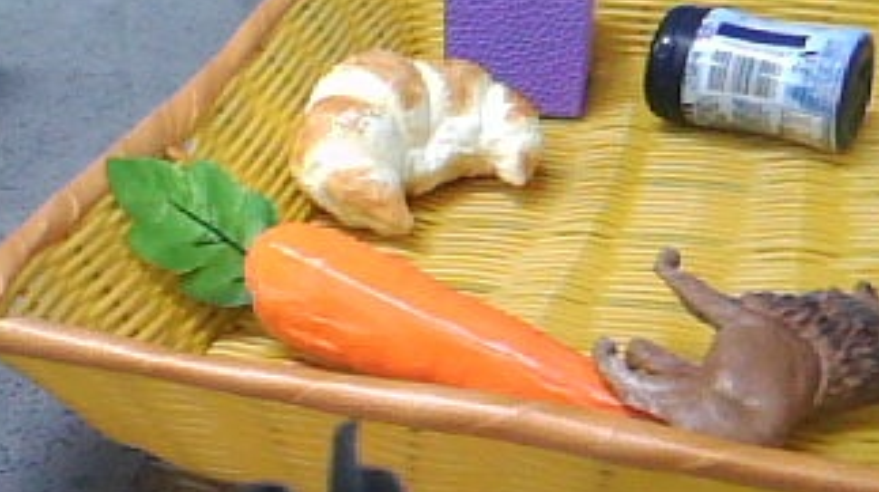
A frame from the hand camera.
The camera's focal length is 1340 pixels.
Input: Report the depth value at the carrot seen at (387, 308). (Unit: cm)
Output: approximately 40.3 cm
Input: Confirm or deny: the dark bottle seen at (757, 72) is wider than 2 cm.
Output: yes
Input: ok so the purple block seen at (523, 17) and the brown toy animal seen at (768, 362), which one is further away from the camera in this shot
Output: the purple block
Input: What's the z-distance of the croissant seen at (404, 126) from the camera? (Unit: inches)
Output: approximately 20.1 in
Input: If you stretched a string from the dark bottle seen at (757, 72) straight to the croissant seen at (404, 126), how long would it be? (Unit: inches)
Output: approximately 5.6 in
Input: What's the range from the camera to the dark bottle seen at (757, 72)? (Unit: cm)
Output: approximately 52.5 cm
